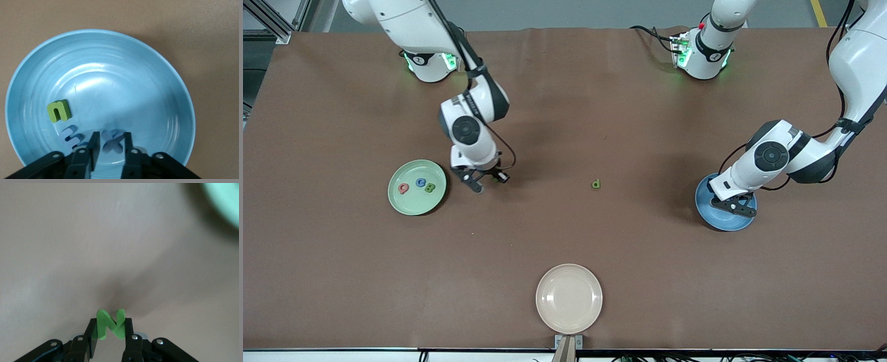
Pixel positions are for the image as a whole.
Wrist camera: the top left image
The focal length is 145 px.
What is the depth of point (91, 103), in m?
0.17
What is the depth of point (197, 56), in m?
0.15
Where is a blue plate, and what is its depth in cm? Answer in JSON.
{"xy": [112, 63], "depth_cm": 15.2}
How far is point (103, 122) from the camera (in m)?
0.17
